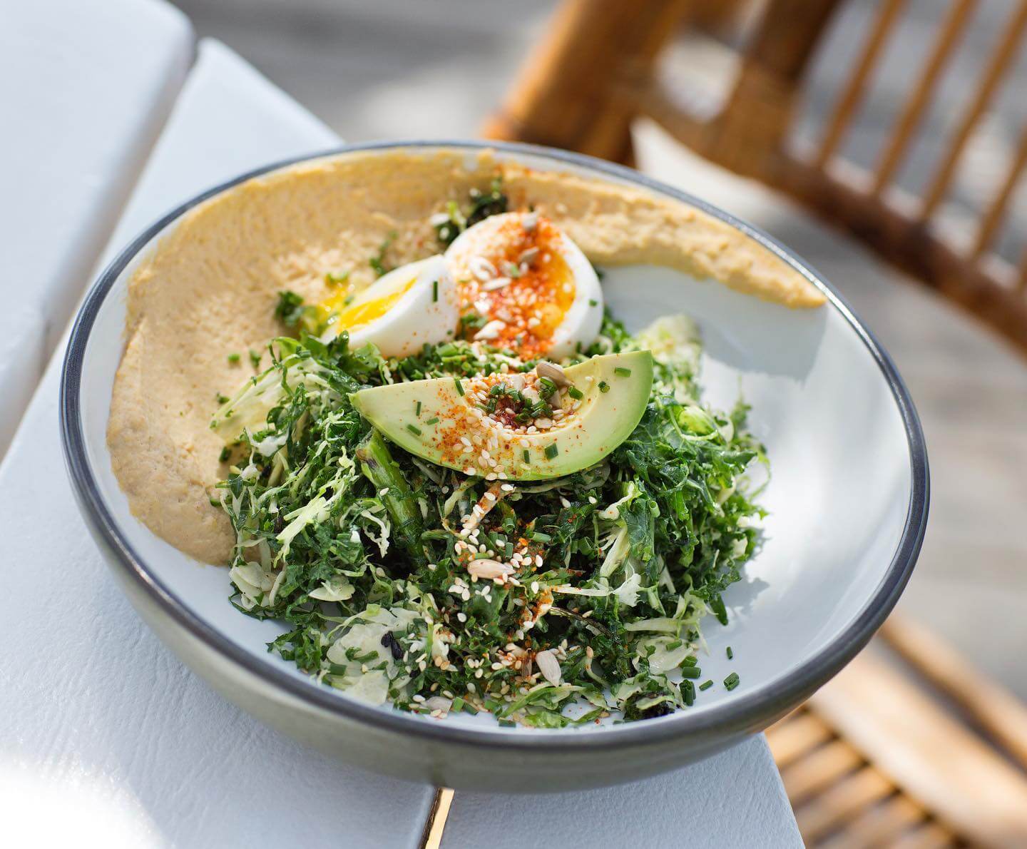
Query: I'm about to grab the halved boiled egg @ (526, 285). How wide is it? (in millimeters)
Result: About 43 mm, judging by the image.
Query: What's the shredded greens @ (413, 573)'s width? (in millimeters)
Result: 141 mm
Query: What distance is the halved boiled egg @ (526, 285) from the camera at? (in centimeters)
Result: Roughly 51.4 cm from the viewpoint.
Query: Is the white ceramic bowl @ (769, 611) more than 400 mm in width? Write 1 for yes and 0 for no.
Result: 0
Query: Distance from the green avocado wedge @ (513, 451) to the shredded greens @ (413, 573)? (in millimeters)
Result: 43 mm
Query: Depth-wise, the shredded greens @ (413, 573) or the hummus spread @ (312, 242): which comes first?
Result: Should be the shredded greens.
